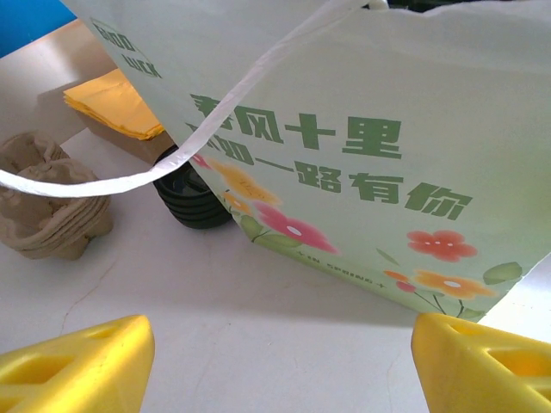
the bag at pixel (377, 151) approach depth from the fingertips (centimeters):
5.0
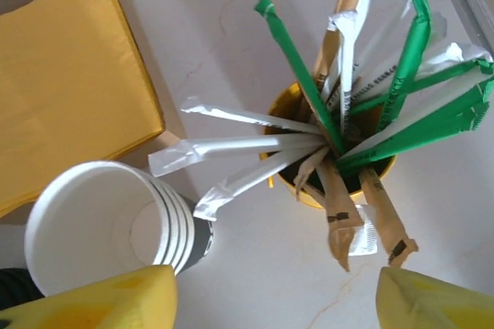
the yellow pot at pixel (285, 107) approach depth from the fingertips (centimeters):
19.0
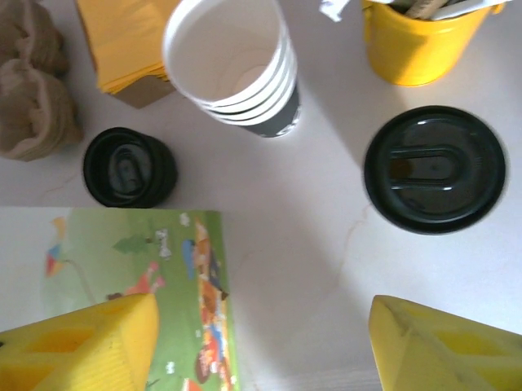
the black lid at pixel (435, 163) approach depth from the fingertips (centimeters):
12.6
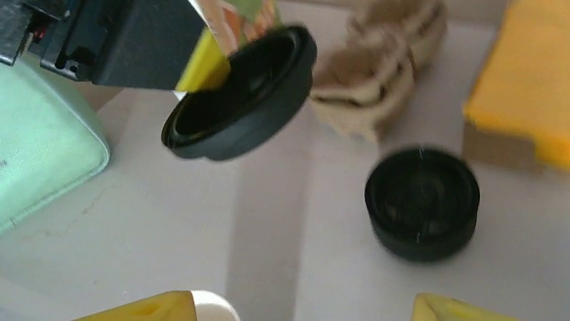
the black lid at pixel (421, 195) approach depth from the fingertips (centimeters):
21.0
